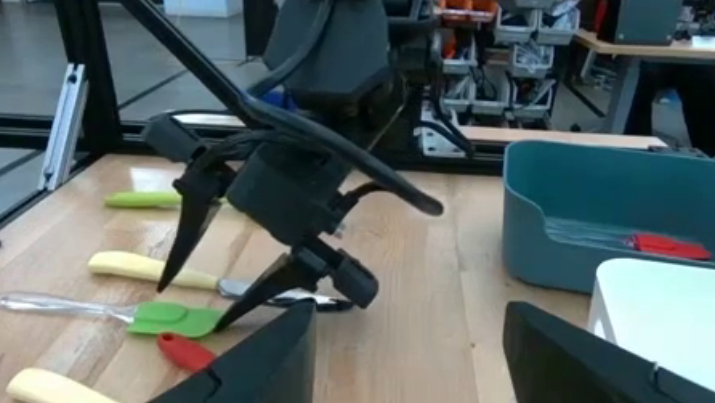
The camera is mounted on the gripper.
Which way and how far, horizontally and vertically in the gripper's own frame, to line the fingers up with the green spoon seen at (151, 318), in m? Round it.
Left: 0.16 m / down: 0.13 m.
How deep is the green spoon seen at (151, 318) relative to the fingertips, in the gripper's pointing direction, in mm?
224 mm.
